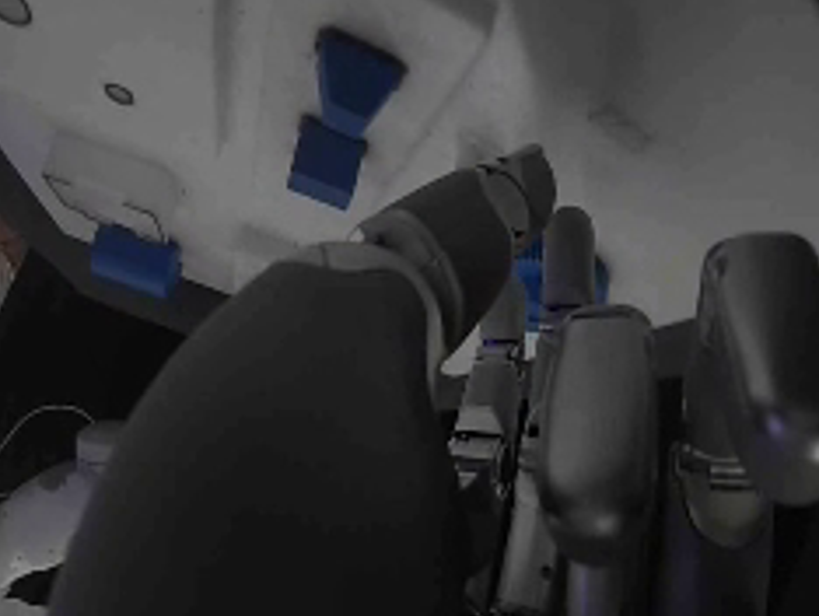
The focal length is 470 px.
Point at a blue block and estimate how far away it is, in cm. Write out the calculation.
Pixel: (355, 78)
Edges: (326, 125), (367, 44)
Span in the image = sqrt((367 - 326)^2 + (125 - 44)^2) = 91 px
Real span ≈ 2.0 cm
Depth = focal length * real span / span in the image = 470 * 2.0 / 91 = 10.3 cm
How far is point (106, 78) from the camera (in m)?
0.14
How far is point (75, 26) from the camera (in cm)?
11.5
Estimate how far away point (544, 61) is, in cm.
10.9
